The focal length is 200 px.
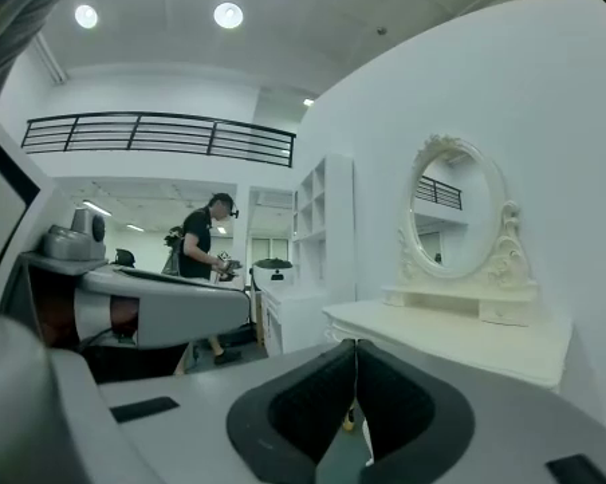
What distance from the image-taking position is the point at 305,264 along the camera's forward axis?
6.988ft

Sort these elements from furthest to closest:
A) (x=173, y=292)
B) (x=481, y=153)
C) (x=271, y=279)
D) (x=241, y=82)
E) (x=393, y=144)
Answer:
(x=241, y=82), (x=271, y=279), (x=393, y=144), (x=481, y=153), (x=173, y=292)

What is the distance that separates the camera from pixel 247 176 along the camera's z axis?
3.71 metres

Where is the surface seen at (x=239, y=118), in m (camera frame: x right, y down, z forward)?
(-1.436, -2.553, 3.977)

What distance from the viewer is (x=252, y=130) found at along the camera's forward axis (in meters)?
3.96

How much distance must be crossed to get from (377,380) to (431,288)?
877 millimetres

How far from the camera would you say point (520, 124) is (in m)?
0.42

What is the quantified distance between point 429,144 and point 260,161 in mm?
3486

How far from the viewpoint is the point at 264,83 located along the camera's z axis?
4.17 metres

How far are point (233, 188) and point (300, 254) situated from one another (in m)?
2.31

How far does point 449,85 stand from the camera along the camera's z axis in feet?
2.38

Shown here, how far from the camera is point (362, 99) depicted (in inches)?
62.49

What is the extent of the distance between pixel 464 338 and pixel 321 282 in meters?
1.75

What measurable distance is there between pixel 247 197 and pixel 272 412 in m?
3.82

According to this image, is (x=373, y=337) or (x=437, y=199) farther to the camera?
(x=437, y=199)

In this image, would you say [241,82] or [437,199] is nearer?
[437,199]

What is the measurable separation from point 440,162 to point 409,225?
0.37 metres

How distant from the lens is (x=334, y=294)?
4.788 ft

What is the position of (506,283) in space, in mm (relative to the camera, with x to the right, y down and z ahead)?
(698, 154, 479)

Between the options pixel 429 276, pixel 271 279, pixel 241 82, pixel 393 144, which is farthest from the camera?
pixel 241 82

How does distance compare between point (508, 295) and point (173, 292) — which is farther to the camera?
point (508, 295)

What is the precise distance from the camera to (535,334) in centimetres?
28.0

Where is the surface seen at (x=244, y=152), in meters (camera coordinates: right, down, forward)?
(-1.171, -1.707, 3.814)
